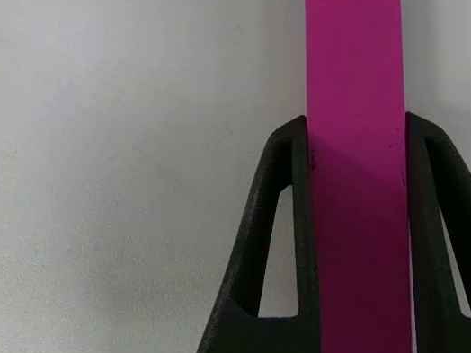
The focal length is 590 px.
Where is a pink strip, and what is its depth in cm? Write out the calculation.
Position in the image: (355, 104)
Endpoints: (308, 147), (406, 143)
Apparent size = sqrt((406 - 308)^2 + (147 - 143)^2) = 98 px
Real size: about 1.9 cm
Distance from the camera = focal length * real size / apparent size = 590 * 1.9 / 98 = 11.4 cm
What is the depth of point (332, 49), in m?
0.12
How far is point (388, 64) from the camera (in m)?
0.12
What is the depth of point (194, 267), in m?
0.12
